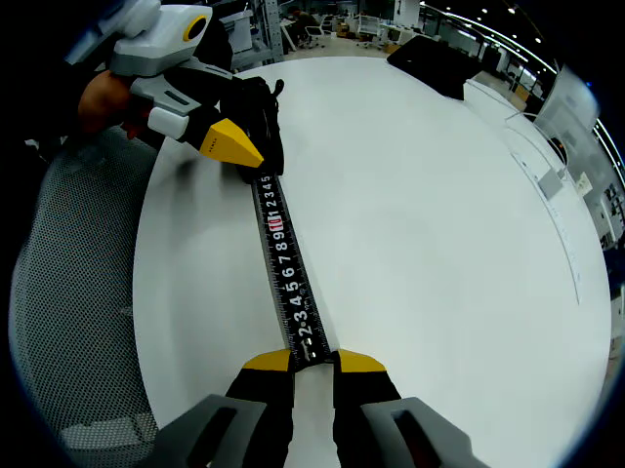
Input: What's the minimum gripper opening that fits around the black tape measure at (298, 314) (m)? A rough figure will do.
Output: 0.02 meters
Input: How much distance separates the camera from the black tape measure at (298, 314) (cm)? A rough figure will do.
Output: 11 centimeters
